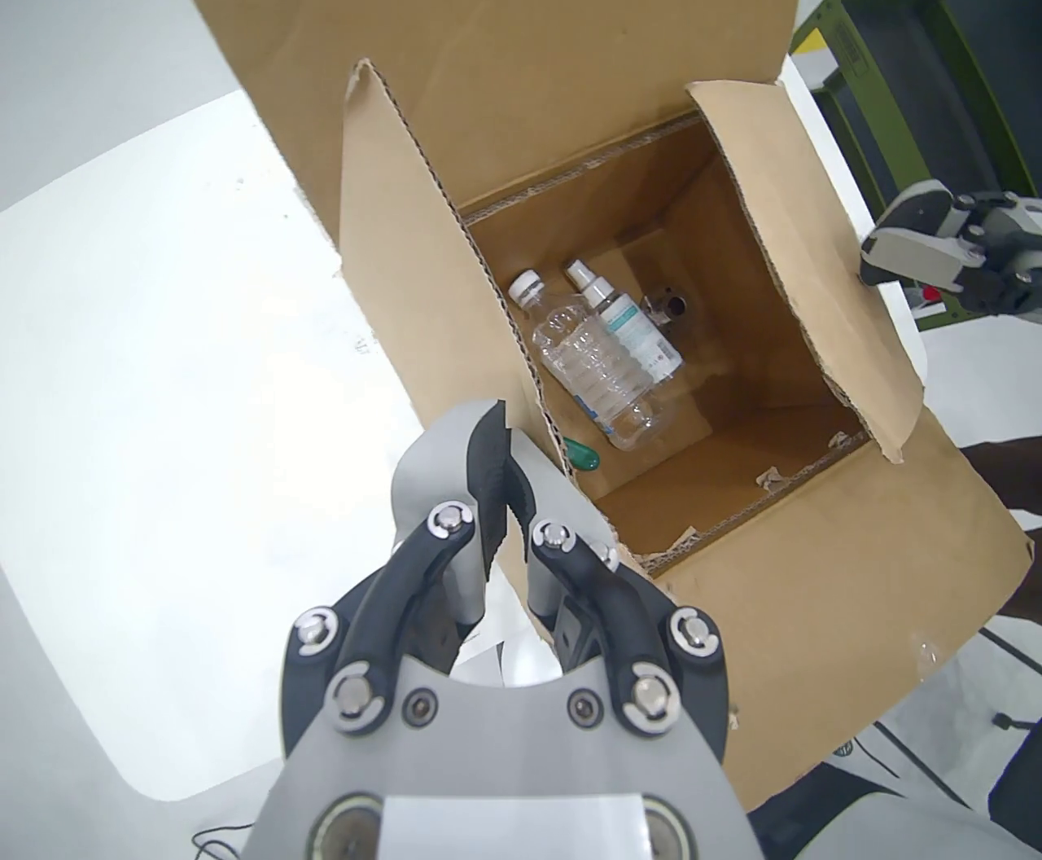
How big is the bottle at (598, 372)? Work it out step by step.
Real span ≈ 18.4 cm
Opposite edges: (516, 277), (652, 434)
Span in pixels = sqrt((652 - 516)^2 + (434 - 277)^2) = 208 px
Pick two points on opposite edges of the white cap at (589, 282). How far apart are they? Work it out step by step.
Real span ≈ 4.6 cm
Opposite edges: (572, 261), (603, 299)
Span in pixels = sqrt((603 - 572)^2 + (299 - 261)^2) = 49 px
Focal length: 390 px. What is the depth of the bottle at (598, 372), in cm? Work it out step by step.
Depth = focal length * real span / span in pixels = 390 * 18.4 / 208 = 34.5 cm
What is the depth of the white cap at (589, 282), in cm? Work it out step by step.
Depth = focal length * real span / span in pixels = 390 * 4.6 / 49 = 36.6 cm
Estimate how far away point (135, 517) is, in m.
0.337
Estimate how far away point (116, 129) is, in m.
0.788
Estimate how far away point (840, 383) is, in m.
0.193
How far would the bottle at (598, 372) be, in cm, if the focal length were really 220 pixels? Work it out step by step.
Depth = focal length * real span / span in pixels = 220 * 18.4 / 208 = 19.5 cm
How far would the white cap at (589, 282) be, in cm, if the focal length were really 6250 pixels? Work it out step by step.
Depth = focal length * real span / span in pixels = 6250 * 4.6 / 49 = 586.7 cm
